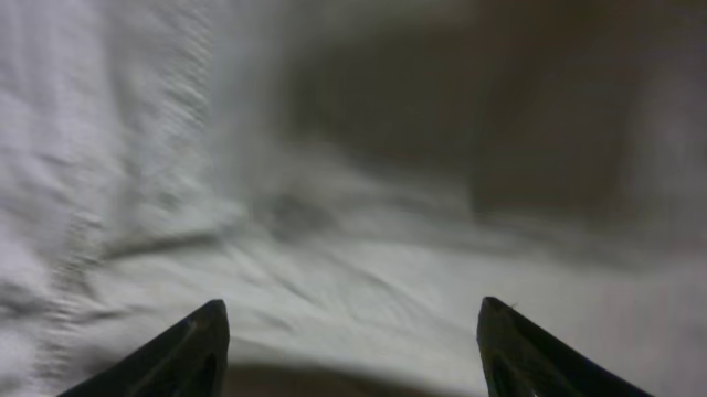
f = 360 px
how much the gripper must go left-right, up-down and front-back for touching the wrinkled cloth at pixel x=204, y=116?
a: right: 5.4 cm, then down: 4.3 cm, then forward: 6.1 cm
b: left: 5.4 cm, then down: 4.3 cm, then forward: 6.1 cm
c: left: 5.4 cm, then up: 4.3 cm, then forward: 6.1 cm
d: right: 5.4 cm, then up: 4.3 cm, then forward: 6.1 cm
c: left: 5.4 cm, then up: 4.3 cm, then forward: 6.1 cm
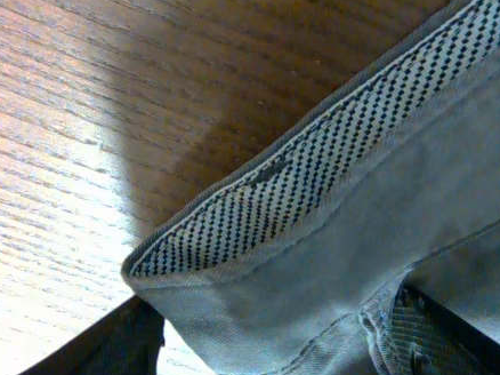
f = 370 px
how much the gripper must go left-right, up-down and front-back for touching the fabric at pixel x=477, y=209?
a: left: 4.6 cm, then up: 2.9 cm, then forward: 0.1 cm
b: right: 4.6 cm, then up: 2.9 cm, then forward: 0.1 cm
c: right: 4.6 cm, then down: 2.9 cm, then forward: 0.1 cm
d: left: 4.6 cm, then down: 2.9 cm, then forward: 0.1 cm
b: right: 4.6 cm, then up: 2.9 cm, then forward: 0.1 cm
